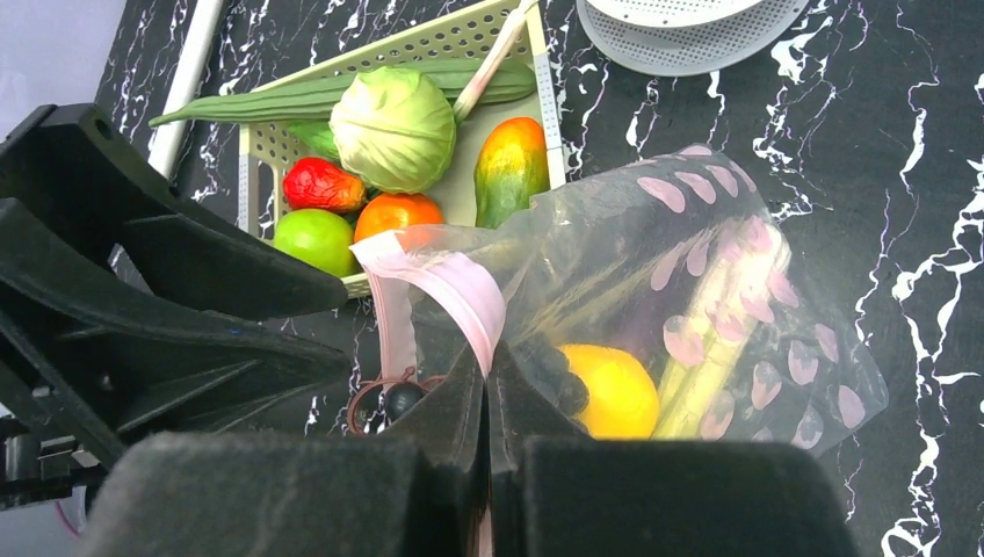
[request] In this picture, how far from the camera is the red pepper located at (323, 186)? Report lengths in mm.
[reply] 472 mm
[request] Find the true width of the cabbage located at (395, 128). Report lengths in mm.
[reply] 95 mm
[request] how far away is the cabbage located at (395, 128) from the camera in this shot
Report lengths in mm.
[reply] 374 mm
